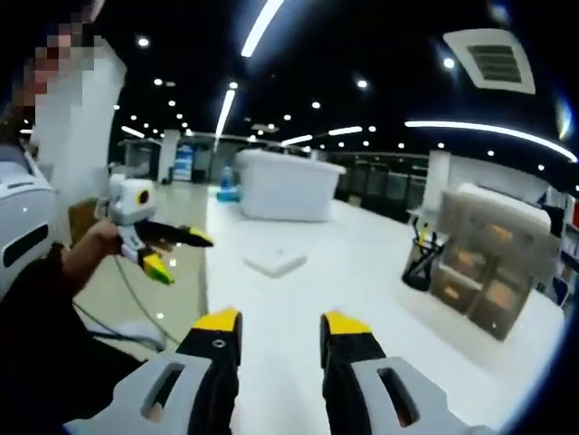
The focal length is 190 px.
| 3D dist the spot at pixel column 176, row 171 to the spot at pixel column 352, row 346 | 267.2 inches |
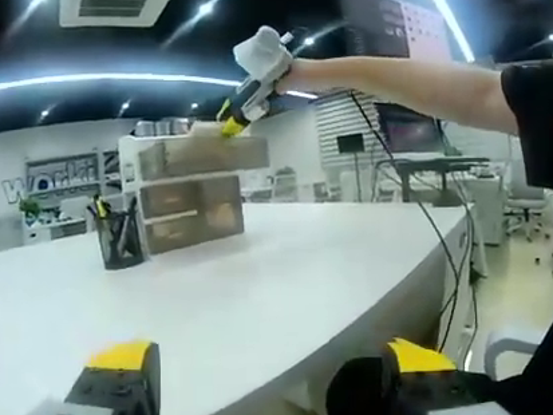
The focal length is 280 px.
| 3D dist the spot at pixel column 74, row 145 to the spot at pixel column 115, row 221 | 205.2 inches |
